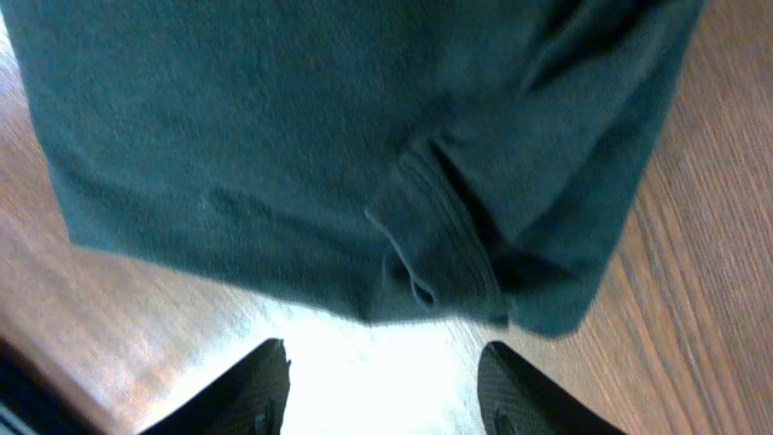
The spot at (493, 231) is 1.5 cm above the work surface.
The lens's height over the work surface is 17.7 cm.
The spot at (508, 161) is 1.5 cm above the work surface.
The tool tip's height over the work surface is 10.0 cm.
